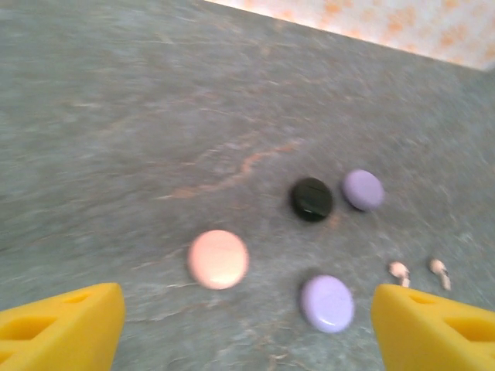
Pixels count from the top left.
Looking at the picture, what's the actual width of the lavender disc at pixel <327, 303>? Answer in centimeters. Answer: 4.9 centimeters
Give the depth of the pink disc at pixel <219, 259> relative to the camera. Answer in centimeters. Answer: 24.9 centimeters
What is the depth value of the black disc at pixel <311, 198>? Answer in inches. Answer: 12.3 inches
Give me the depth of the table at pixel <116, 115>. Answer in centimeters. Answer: 30.1 centimeters
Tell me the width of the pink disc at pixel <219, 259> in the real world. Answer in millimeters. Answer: 51 millimeters
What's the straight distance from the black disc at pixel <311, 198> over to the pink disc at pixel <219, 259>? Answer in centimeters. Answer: 11.9 centimeters
